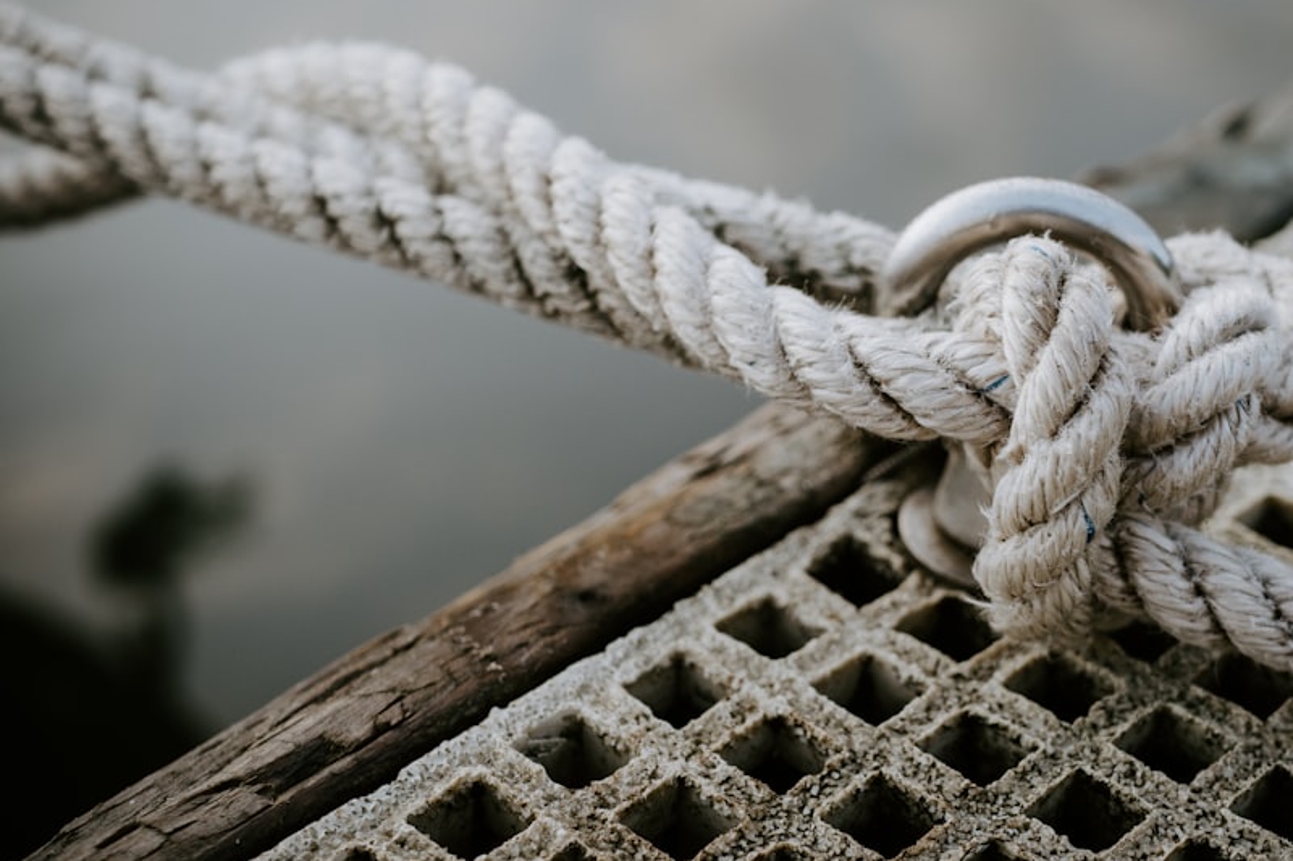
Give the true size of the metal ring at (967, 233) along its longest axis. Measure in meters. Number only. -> 0.086
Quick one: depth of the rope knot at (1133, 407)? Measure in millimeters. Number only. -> 467
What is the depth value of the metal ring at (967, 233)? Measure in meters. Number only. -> 0.488
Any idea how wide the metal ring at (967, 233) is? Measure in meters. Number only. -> 0.061
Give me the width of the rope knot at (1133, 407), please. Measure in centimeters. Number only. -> 9.0
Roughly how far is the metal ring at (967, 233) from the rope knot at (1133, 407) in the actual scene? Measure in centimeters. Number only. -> 5.4
